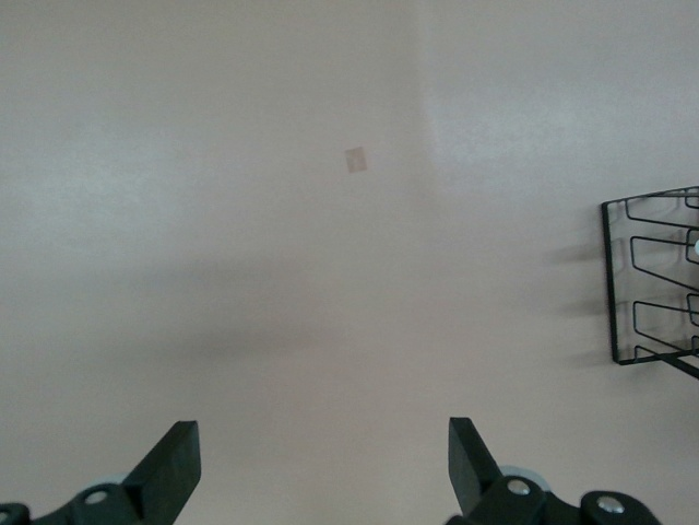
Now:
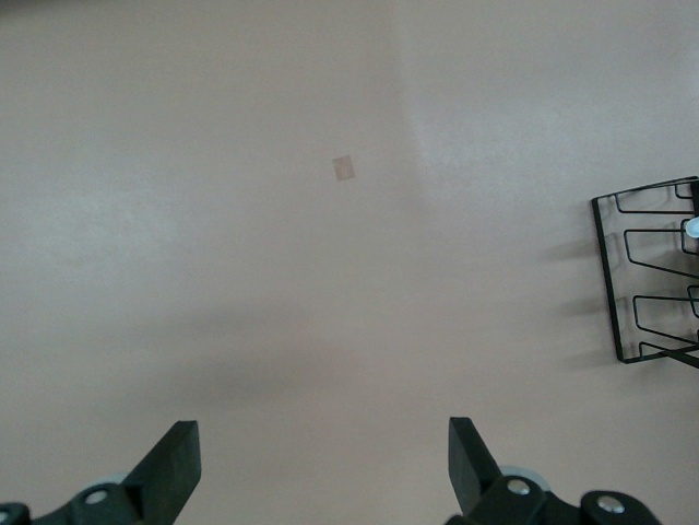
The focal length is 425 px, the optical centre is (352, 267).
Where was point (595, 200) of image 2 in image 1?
[605, 205]
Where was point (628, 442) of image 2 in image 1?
[615, 438]
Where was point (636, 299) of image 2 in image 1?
[636, 304]
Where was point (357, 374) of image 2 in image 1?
[360, 364]
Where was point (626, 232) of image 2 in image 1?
[632, 238]
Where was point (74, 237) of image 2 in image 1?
[80, 217]
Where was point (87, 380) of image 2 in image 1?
[93, 358]
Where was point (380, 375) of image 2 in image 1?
[382, 366]
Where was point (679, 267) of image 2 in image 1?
[681, 276]
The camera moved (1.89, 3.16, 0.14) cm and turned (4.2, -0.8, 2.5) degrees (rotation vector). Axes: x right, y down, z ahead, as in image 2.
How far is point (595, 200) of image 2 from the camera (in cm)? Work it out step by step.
Same point in image 1: (605, 205)
Lens distortion: small
Without the rotation = (605, 205) rotated by (-4.2, 0.8, -2.5) degrees = (609, 225)
Disparity in y = 225 − 200 = 25 px
Pixels from centre = 225 − 267 = -42 px
Depth = (focal length × move down − pixels from centre × move ahead) ÷ disparity = (425 × 3.16 − (-42) × 0.14) ÷ 25 = (1343 − (-5.88)) ÷ 25 = 1348.88 ÷ 25 = 54.0 cm
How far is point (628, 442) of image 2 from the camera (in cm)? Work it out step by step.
Same point in image 1: (615, 438)
Lens distortion: small
Without the rotation = (615, 438) rotated by (-4.2, 0.8, -2.5) degrees = (640, 465)
Disparity in y = 465 − 442 = 23 px
Pixels from centre = 465 − 267 = 198 px
Depth = (focal length × move down − pixels from centre × move ahead) ÷ disparity = (425 × 3.16 − 198 × 0.14) ÷ 23 = (1343 − 27.72) ÷ 23 = 1315.28 ÷ 23 = 57.2 cm
